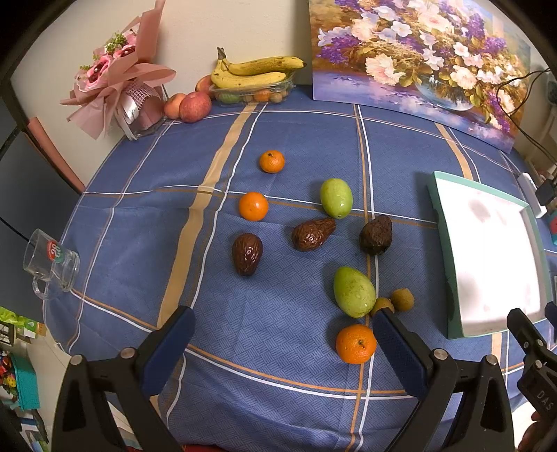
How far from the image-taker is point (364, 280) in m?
0.187

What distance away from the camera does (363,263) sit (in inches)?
8.91

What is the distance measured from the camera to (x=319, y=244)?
0.223 meters

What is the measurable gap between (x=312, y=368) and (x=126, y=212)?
369mm

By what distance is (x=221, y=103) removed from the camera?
0.410 m

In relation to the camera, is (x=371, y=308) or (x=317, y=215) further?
(x=317, y=215)

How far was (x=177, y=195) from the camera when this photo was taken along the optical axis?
11.67 inches

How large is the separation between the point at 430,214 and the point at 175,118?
22.35 inches

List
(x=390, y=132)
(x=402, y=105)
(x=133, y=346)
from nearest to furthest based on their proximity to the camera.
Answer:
1. (x=133, y=346)
2. (x=390, y=132)
3. (x=402, y=105)

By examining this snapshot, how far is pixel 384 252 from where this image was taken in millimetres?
216

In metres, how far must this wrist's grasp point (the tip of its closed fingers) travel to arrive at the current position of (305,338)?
0.093

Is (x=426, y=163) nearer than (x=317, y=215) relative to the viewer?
No

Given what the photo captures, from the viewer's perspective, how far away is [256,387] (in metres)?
0.177

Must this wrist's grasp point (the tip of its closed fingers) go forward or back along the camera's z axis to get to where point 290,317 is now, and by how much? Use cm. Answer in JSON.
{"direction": "forward", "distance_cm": 7.9}

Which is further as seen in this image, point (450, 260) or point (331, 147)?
point (331, 147)

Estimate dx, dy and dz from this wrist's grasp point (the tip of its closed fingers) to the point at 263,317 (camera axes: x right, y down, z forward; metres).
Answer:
(-0.019, 0.041, 0.081)

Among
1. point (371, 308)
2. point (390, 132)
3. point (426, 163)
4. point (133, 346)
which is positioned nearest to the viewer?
point (371, 308)

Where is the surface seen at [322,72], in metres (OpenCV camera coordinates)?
(0.084, -0.357, 0.332)

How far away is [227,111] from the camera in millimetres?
400

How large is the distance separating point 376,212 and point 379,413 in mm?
238

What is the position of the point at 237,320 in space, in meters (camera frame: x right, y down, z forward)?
(-0.047, 0.080, 0.212)

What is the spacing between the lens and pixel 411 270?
21.6 cm

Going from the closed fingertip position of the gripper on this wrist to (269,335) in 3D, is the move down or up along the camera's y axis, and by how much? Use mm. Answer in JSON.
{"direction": "down", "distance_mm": 58}

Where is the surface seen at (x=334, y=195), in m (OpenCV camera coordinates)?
(0.060, -0.055, 0.232)

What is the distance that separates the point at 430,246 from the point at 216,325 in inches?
10.84

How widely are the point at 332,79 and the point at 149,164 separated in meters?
0.415

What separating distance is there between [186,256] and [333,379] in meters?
0.220
